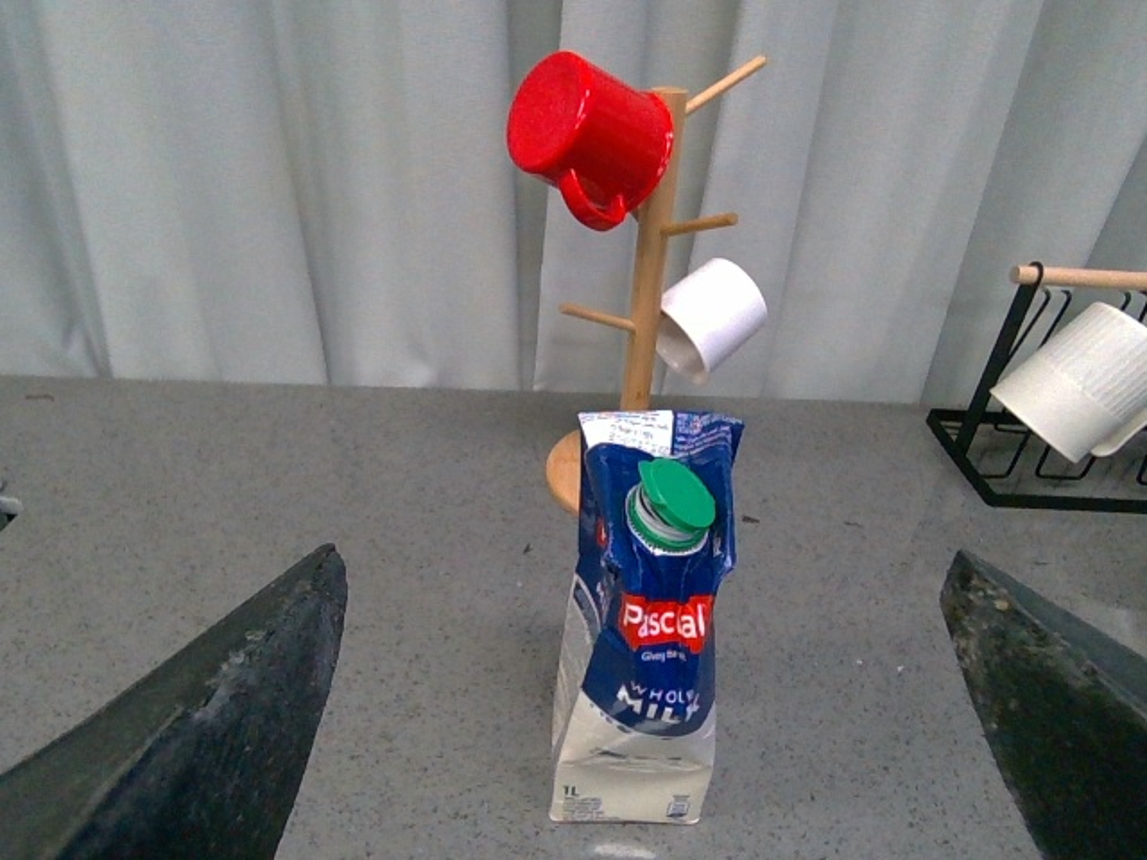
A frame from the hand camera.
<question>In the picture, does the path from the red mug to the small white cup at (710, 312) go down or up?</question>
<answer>Down.</answer>
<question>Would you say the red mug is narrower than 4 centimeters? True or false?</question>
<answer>False.</answer>
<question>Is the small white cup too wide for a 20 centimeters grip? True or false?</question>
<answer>False.</answer>
